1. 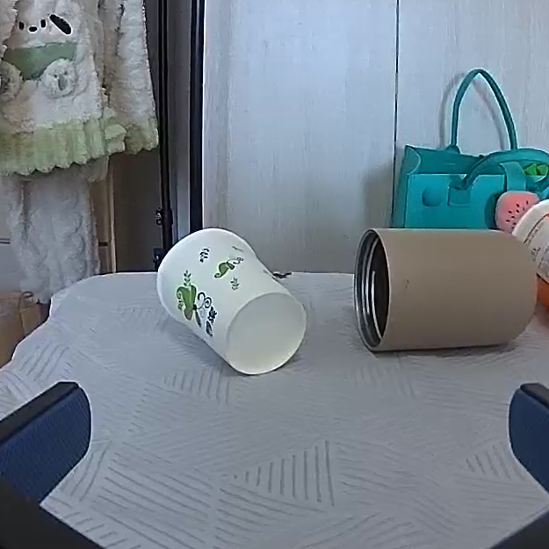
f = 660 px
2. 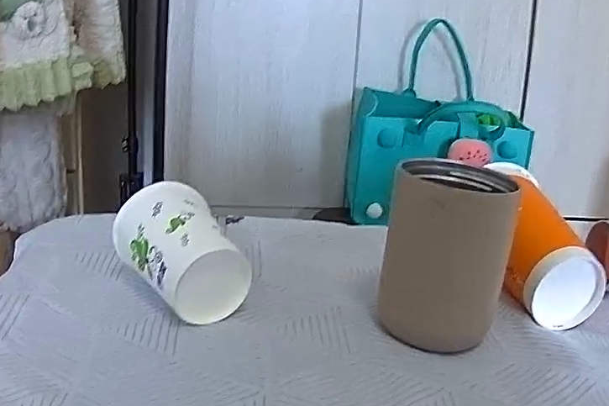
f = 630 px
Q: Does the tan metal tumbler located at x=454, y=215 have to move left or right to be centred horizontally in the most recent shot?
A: left
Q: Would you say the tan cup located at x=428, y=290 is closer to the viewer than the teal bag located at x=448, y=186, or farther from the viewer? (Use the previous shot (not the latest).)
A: closer
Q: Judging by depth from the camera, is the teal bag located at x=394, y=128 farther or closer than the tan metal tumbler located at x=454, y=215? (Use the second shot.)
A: farther
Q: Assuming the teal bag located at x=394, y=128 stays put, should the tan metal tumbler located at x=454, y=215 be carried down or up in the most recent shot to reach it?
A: up
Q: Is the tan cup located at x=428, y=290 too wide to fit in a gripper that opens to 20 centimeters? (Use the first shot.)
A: Nope.
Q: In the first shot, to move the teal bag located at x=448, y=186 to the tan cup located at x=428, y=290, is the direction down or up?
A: down
